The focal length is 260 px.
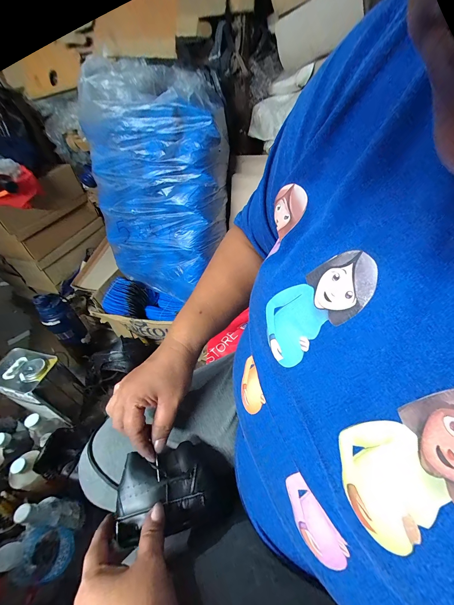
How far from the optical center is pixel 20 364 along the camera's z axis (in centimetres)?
67.4

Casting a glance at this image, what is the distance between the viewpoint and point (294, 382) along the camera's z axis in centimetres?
17.3

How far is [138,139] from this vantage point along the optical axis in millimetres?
546

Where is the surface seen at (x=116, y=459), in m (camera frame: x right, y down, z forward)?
(-0.141, 0.199, 0.324)

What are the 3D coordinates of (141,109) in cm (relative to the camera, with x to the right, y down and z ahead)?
(-17.1, -38.7, 51.3)

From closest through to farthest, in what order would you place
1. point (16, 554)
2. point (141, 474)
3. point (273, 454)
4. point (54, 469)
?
point (273, 454) < point (141, 474) < point (16, 554) < point (54, 469)

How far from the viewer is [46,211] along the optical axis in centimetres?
86.2

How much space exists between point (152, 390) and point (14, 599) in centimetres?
53.2

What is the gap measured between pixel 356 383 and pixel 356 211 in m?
0.107

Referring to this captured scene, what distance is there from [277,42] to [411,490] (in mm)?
778

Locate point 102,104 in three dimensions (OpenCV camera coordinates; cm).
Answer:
(-25.7, -41.0, 52.8)

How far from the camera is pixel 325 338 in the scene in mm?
163

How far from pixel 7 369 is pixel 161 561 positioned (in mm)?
693

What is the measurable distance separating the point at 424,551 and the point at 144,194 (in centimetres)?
68.9

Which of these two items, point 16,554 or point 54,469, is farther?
point 54,469

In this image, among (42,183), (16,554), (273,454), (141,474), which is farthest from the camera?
(42,183)

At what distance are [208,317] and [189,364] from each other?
6.1 centimetres

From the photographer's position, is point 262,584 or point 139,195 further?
point 139,195

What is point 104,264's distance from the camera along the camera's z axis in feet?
3.247

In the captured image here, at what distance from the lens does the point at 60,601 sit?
1.741 ft

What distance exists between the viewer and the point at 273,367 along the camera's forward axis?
0.635 ft

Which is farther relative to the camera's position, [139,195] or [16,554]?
[139,195]

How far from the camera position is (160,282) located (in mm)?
763
